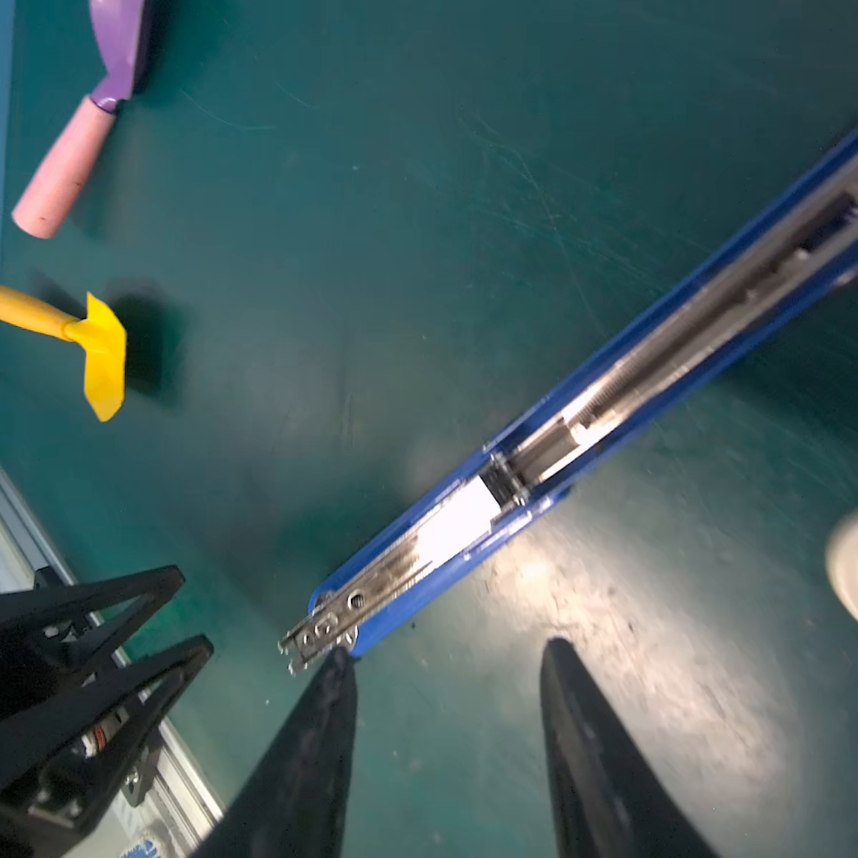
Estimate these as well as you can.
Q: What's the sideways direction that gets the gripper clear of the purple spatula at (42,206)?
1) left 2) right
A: 2) right
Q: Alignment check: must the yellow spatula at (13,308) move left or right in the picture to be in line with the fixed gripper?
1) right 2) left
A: 1) right
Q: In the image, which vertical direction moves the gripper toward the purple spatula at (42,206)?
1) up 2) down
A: 1) up
